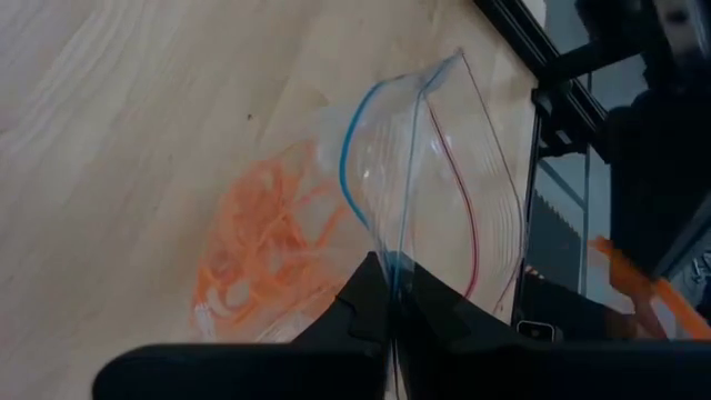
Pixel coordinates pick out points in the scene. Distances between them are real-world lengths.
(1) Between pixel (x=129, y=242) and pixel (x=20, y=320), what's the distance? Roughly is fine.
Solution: Approx. 0.06 meters
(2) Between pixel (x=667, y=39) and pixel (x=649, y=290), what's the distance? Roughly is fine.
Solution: Approx. 0.10 meters
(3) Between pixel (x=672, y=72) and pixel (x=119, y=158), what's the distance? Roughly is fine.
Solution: Approx. 0.29 meters
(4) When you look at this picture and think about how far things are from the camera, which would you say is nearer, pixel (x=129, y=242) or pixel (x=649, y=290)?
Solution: Pixel (x=649, y=290)
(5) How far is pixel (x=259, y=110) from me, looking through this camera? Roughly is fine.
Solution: Approx. 0.29 meters
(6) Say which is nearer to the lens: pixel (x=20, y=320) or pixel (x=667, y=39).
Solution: Pixel (x=667, y=39)
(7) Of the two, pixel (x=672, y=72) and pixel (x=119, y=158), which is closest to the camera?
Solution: Pixel (x=672, y=72)
